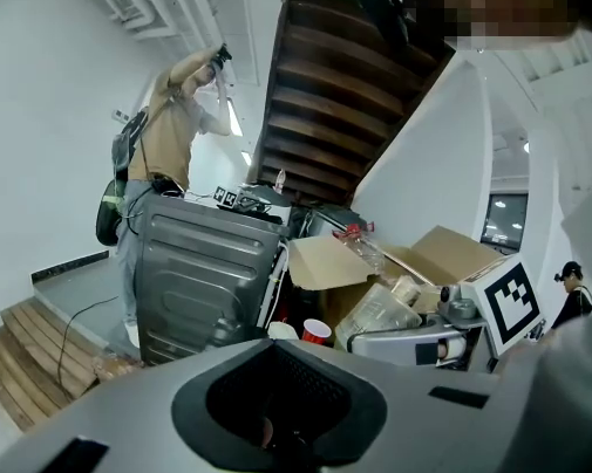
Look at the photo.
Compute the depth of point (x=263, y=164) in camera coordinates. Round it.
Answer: 7 ft
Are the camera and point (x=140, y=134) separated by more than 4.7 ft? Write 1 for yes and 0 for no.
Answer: 0
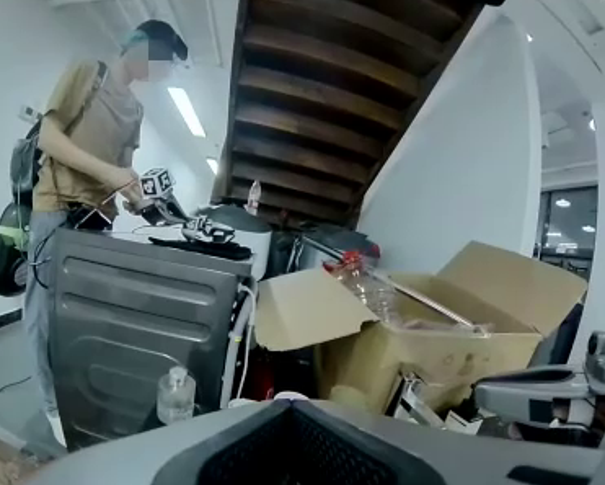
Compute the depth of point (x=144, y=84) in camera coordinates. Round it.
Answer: 8 ft
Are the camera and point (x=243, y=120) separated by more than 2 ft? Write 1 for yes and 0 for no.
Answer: 1
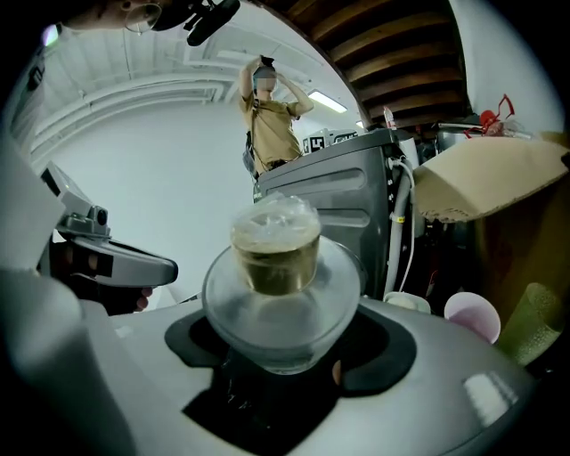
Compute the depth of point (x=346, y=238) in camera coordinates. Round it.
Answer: 1 ft
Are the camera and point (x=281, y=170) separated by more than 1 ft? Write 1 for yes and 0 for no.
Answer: 1
